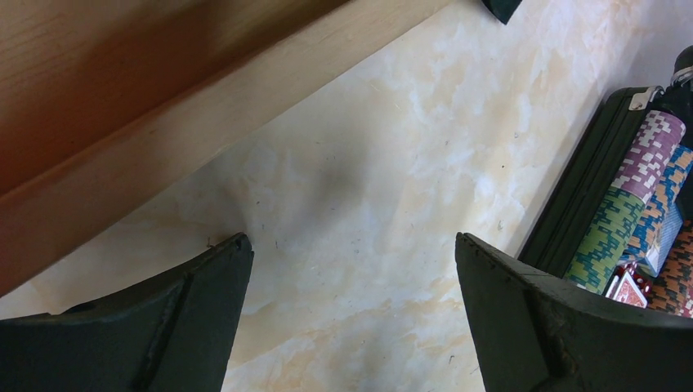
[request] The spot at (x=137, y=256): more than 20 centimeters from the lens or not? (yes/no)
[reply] no
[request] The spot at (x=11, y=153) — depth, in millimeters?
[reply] 107 millimeters
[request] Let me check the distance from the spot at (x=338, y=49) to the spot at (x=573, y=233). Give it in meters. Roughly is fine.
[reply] 0.22 meters
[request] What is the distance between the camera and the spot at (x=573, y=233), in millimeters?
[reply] 245 millimeters
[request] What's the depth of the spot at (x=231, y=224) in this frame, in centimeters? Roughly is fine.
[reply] 15 centimeters
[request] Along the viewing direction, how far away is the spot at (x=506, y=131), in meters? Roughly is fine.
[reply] 0.23 meters
